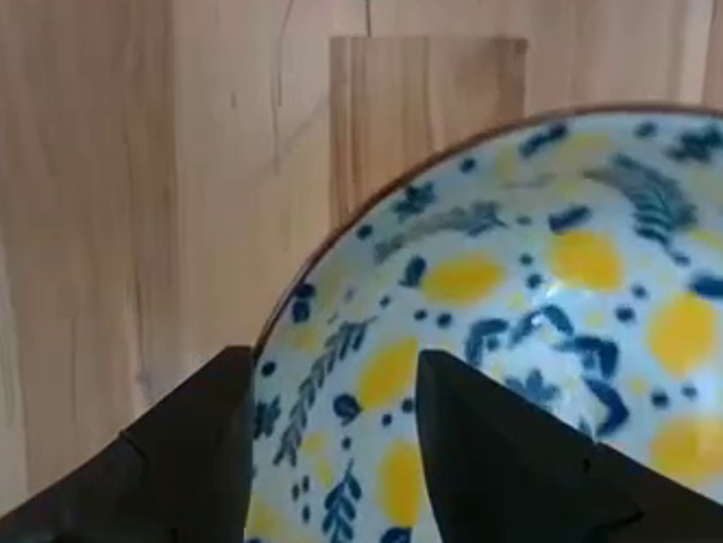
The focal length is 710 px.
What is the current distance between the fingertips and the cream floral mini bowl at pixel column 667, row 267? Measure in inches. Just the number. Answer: 3.0
